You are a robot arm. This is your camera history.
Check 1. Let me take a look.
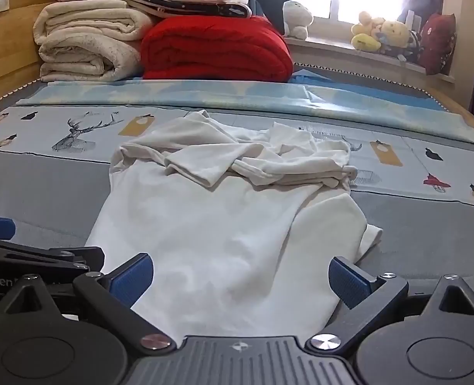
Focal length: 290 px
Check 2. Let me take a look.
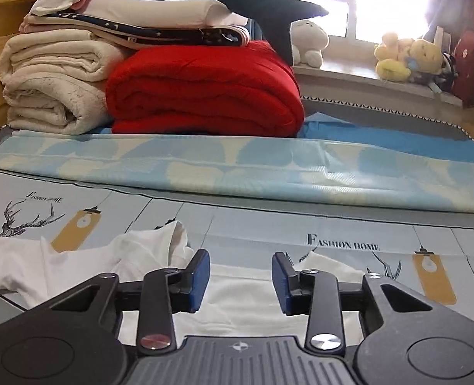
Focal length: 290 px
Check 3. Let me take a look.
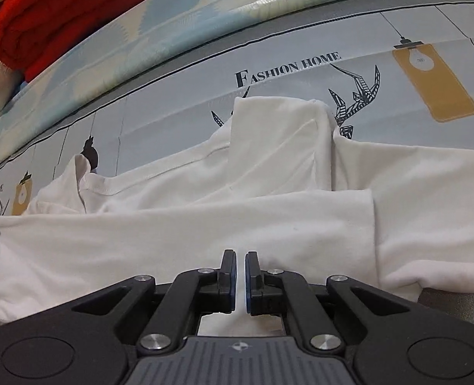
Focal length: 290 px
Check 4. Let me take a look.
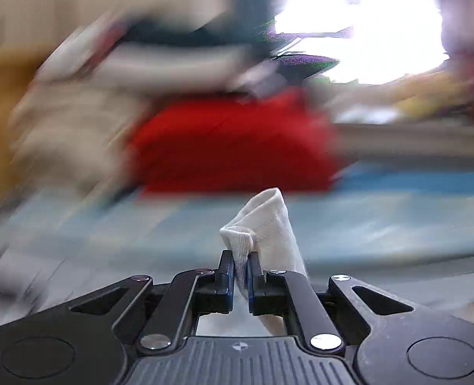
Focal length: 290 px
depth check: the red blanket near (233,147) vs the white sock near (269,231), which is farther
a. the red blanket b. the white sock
a
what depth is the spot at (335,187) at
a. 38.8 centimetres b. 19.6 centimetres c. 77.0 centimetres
c
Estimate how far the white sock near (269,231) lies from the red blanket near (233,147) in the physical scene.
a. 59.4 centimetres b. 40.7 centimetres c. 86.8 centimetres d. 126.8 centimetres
a
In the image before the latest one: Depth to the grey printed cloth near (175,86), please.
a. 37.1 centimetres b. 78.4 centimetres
a
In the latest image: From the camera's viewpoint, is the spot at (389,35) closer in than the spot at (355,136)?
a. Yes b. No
b
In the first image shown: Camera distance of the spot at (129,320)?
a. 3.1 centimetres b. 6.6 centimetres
b
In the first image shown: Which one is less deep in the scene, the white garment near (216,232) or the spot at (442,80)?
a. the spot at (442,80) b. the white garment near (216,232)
b
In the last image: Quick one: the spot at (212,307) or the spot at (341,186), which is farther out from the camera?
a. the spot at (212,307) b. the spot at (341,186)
b
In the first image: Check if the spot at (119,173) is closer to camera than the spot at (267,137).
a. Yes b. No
a
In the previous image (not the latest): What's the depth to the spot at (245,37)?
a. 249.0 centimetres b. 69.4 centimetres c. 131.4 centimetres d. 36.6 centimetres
d
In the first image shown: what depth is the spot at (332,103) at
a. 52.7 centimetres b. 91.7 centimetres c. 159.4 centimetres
b
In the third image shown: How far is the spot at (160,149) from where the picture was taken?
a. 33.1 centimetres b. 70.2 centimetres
a
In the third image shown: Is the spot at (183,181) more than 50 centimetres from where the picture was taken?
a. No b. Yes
a
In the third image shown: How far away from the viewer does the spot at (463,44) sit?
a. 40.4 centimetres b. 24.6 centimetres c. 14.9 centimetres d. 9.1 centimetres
b
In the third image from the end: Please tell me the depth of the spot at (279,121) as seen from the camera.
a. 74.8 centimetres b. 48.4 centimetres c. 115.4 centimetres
a
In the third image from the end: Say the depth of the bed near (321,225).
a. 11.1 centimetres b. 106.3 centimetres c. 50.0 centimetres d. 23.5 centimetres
c
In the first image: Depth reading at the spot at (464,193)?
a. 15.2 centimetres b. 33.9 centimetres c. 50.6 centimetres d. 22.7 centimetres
c
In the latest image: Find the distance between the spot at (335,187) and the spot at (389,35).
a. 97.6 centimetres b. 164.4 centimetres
b
